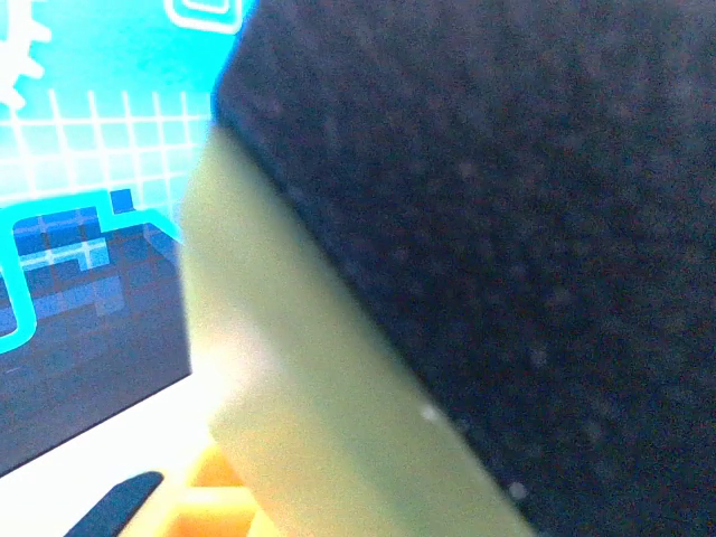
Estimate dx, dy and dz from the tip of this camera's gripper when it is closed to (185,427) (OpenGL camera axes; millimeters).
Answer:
(-224, -172, -465)

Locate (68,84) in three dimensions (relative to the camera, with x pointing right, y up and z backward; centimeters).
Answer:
(-30.4, 19.3, -45.2)

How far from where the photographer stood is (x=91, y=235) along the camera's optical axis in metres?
0.504

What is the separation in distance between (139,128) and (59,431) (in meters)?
0.379

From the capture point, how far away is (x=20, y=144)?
431 mm

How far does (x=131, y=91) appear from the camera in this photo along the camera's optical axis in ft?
1.650

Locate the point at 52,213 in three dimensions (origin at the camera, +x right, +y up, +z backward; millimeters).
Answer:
(-331, 59, -466)

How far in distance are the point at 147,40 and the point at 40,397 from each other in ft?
1.420

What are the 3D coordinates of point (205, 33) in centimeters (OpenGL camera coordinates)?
(-19.8, 30.5, -56.0)

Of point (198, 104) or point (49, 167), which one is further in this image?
point (198, 104)

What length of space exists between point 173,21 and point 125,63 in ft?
0.277

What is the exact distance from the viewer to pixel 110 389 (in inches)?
22.18

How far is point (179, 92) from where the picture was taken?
0.550 meters

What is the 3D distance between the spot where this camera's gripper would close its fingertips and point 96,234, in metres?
0.523

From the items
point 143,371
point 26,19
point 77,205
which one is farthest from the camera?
point 143,371

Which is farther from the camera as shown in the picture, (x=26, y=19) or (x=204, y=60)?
(x=204, y=60)

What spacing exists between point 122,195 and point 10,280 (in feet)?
0.482

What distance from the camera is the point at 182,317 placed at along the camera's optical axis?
24.81 inches

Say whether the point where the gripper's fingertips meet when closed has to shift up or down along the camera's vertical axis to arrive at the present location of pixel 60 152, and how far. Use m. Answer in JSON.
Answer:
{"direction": "up", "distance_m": 0.157}

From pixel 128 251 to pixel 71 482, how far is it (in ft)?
0.878

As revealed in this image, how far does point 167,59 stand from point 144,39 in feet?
0.104

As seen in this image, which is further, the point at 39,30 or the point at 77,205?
the point at 77,205

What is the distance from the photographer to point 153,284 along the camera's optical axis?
58.2 cm

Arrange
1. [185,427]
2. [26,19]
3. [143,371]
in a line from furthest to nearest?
[143,371] → [185,427] → [26,19]

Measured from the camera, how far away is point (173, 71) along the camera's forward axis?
53.9cm

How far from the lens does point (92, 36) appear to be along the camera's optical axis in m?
0.460
